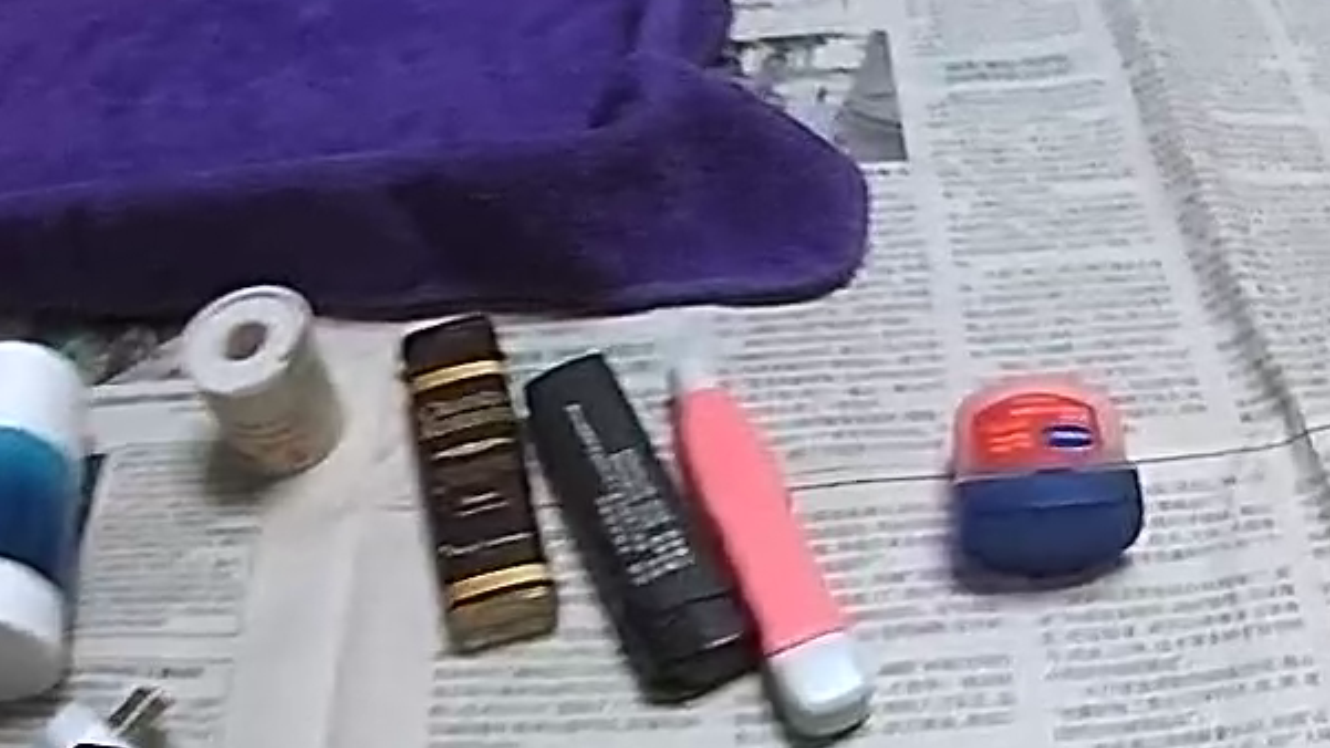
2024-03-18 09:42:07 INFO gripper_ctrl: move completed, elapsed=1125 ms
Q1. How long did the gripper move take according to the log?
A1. The log says the move took 1125 ms.

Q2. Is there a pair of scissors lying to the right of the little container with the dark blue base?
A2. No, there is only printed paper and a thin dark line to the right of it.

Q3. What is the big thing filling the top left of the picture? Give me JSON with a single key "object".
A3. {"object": "purple cloth"}

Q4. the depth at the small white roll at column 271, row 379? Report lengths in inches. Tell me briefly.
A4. I'd say 10.6 inches.

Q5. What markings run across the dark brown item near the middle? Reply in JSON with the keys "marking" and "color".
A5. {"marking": "bands", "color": "gold"}

